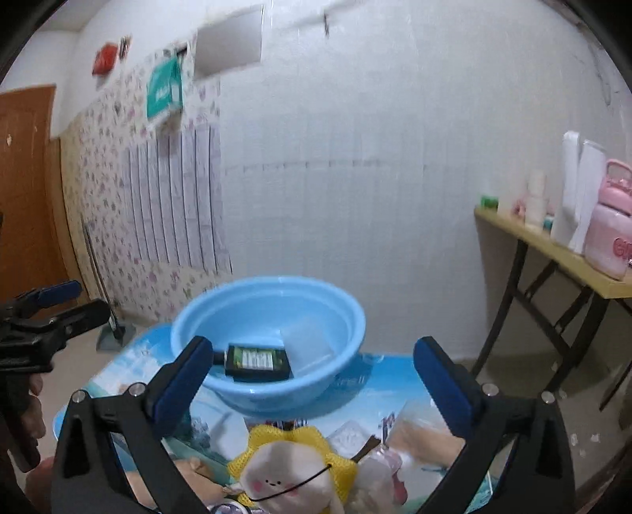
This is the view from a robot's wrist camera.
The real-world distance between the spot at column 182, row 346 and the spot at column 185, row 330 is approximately 0.044 meters.
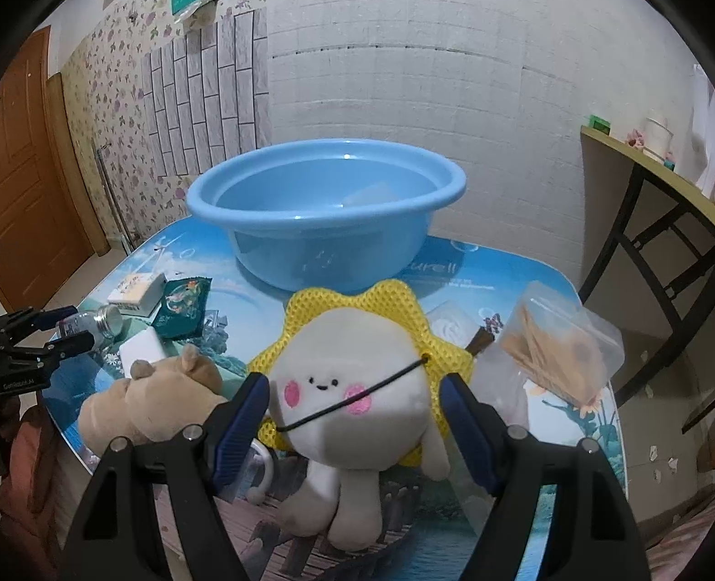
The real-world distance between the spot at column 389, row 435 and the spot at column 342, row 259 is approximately 0.126 meters.
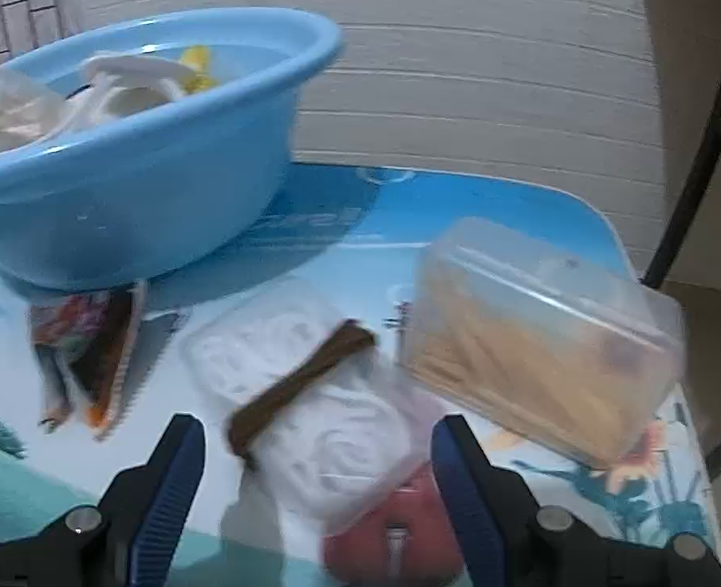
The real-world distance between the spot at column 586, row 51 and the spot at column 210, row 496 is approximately 0.787 meters.
